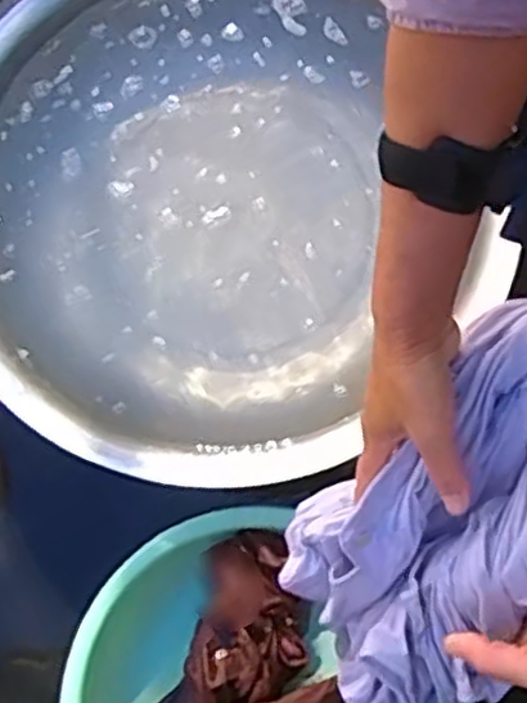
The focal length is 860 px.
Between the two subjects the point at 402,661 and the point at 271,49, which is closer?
the point at 402,661

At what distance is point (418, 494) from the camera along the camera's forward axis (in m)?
0.518

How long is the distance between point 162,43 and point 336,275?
35.8cm

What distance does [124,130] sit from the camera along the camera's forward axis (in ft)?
3.403

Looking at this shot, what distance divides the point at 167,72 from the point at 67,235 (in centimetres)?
23.8

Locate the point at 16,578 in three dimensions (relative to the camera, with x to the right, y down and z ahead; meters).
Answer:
(-0.301, 0.276, 1.092)

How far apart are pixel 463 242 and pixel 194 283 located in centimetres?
60.5

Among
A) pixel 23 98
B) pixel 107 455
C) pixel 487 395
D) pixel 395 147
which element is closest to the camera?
pixel 395 147

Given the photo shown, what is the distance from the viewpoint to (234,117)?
1.041m

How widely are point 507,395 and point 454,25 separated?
22.4 centimetres

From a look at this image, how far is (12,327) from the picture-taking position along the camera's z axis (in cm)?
97.8

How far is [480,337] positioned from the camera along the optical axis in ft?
1.687

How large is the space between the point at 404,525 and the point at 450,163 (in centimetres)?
22.7

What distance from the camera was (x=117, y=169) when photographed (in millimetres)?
1034

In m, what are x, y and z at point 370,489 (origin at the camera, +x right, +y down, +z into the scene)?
(0.066, 0.083, 0.528)

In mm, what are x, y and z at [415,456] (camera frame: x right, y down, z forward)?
(91, 63, 518)

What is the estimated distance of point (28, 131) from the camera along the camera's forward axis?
102.1 cm

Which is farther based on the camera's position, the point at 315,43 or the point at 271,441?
the point at 315,43

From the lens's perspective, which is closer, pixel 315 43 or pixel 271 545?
pixel 271 545

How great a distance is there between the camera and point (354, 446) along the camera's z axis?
0.918 meters

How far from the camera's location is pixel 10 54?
1011 mm

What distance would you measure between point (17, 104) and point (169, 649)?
0.644 metres

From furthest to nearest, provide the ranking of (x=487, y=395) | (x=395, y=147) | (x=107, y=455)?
1. (x=107, y=455)
2. (x=487, y=395)
3. (x=395, y=147)
